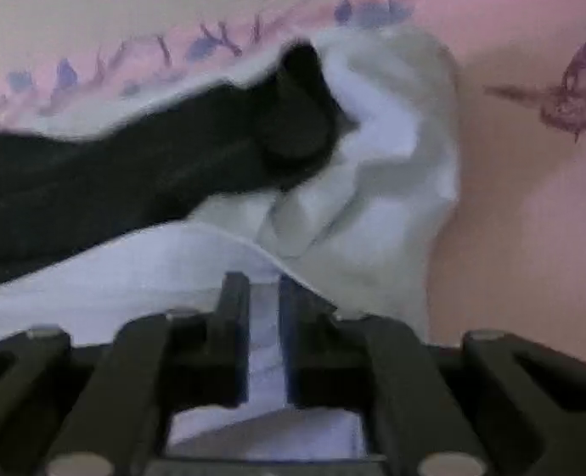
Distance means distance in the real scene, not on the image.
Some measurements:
Could you work out the distance between the point at column 367, row 385 and the point at column 498, row 44?
Answer:
Approximately 24.4 cm
Which is the far one, the point at column 340, row 366 or the point at column 533, row 228?
Answer:
The point at column 533, row 228
The point at column 76, row 55 from the point at column 509, row 183, distance?
Answer:
Approximately 40.6 cm
Farther one, the point at column 498, row 44 or the point at column 145, row 261?
Answer:
The point at column 498, row 44
Estimate the camera's range to the point at column 76, row 55.
Answer:
Approximately 49.5 cm
